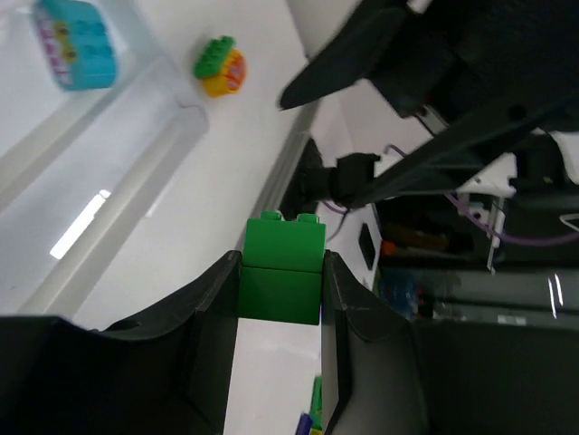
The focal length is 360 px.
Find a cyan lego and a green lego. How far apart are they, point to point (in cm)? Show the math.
Cyan lego: pixel (77, 43), depth ~ 25.3 cm
Green lego: pixel (281, 268), depth ~ 13.7 cm
Offset in the image plane ~ 20.9 cm
Depth offset = 25.3 - 13.7 = 11.6 cm
Straight-line distance = sqrt(offset in the image plane**2 + depth offset**2) = sqrt(20.9**2 + 11.6**2) = 23.9 cm
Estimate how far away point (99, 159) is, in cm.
30.8
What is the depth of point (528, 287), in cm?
395.8
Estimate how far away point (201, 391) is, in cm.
8.7
